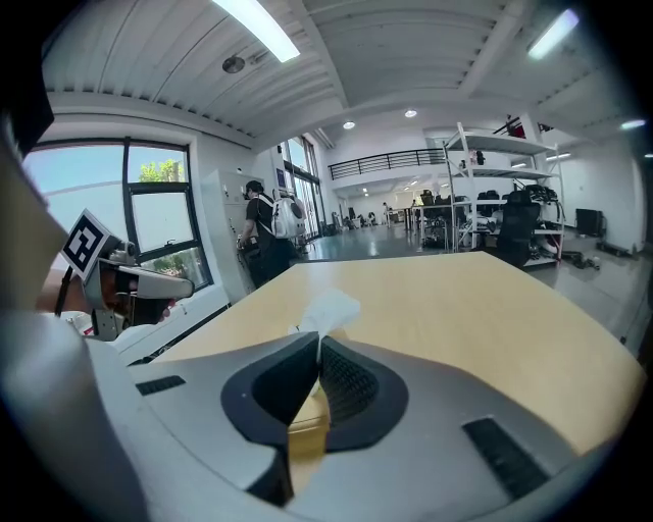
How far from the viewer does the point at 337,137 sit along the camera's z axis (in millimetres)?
4531

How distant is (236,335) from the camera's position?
0.328 meters

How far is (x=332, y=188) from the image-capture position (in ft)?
16.143

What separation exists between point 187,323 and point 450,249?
3691 millimetres

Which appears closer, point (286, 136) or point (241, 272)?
point (241, 272)

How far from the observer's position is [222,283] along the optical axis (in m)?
1.913

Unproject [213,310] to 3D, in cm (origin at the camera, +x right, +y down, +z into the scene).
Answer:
(-148.6, 68.5, 176.5)

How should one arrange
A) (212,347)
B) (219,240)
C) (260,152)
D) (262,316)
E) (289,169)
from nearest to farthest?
(212,347)
(262,316)
(219,240)
(260,152)
(289,169)

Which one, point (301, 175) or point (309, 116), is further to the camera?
point (301, 175)

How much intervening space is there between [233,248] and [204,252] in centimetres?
67.1

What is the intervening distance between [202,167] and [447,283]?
2696 mm

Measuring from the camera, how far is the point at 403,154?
4220 millimetres

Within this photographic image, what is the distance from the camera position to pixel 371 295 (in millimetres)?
429

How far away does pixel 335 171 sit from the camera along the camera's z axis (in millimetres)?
4878

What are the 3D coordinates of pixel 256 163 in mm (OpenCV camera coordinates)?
(-1313, -1864, 2576)

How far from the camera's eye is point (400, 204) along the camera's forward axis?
457.1 centimetres

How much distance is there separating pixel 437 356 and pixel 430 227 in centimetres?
420.0
